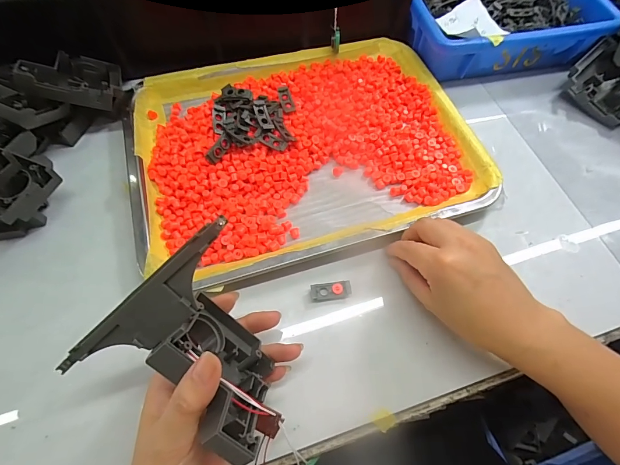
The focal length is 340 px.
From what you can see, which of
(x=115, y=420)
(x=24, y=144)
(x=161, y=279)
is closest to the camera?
(x=161, y=279)

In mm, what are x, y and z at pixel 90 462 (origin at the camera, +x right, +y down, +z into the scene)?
(-154, 162, 237)

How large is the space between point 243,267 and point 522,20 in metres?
0.477

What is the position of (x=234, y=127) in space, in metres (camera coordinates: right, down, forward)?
(-0.076, -0.105, 0.339)

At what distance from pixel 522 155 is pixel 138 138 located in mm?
418

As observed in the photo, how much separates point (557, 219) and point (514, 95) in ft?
0.595

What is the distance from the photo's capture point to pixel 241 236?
12.10 inches

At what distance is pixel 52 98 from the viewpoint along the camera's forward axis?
323 millimetres

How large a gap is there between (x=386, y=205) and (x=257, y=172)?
132 mm

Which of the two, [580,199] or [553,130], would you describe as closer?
[580,199]

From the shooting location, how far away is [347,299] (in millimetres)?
298

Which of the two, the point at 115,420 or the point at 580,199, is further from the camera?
the point at 580,199

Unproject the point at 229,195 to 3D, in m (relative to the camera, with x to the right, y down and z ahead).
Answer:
(-0.078, -0.036, 0.325)

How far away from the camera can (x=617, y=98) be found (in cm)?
40.1

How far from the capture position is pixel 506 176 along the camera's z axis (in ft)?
1.210

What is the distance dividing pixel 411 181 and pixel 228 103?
8.22 inches

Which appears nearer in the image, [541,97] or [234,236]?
[234,236]

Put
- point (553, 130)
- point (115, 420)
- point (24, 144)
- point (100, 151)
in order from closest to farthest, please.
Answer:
point (115, 420) → point (24, 144) → point (100, 151) → point (553, 130)

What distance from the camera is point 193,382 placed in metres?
0.180

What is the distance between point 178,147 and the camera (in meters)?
0.343

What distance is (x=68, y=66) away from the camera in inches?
13.60

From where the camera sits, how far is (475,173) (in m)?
0.348

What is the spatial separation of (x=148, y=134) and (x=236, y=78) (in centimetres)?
12.2
